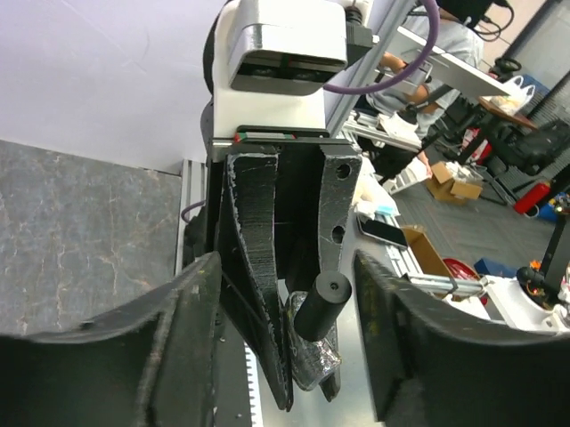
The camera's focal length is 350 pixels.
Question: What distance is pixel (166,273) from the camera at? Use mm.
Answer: approx. 585 millimeters

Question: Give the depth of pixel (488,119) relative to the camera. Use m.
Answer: approx. 3.551 meters

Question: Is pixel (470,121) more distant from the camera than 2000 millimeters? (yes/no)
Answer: yes

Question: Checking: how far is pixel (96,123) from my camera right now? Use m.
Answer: approx. 0.695 meters

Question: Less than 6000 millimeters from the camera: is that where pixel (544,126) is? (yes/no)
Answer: yes

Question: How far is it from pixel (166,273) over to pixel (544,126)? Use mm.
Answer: approx. 4153 millimeters

